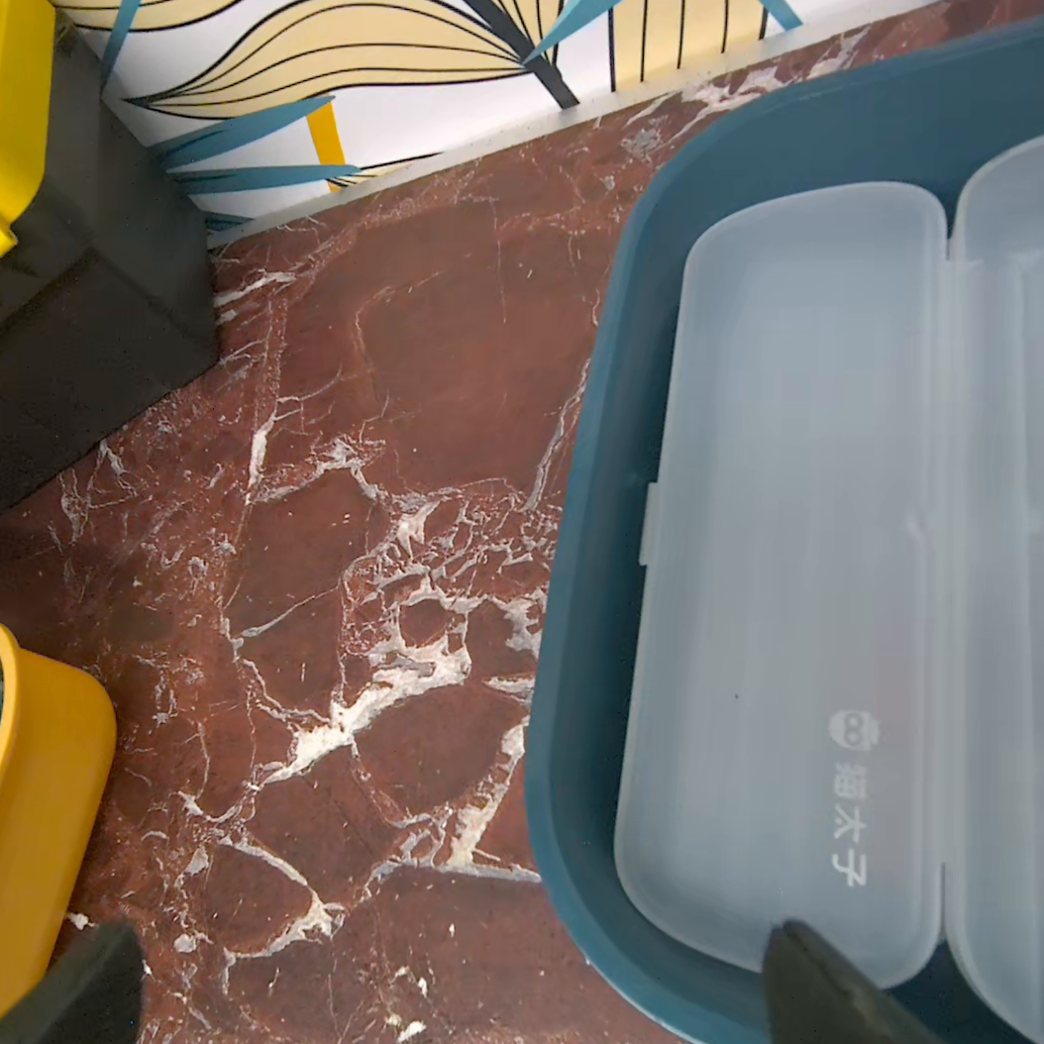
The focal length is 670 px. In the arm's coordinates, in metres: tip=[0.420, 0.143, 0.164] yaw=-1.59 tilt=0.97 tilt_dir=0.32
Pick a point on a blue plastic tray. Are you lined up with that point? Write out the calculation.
Blue plastic tray: at (908, 120)
Spot straight below the gripper: (590, 938)
Offset right in the image ≈ 0.113 m
Offset up in the image ≈ 0.203 m
Image right, in the arm's axes = (cos(yaw), sin(yaw)) = (cos(-1.59), sin(-1.59)) = (-0.019, -1.000)
Image up, in the arm's axes = (-sin(yaw), cos(yaw)) = (1.000, -0.019)
Move = offset right · image right + offset up · image up = 0.113 · (-0.019, -1.000) + 0.203 · (1.000, -0.019) = (0.201, -0.117) m
Goal = tip + move = (0.420, 0.143) + (0.201, -0.117) = (0.621, 0.026) m
Distance to move = √(0.201² + (-0.117)²) = 0.233 m
Lined up (within 0.02 m)? 0.233 ≥ 0.02, so no
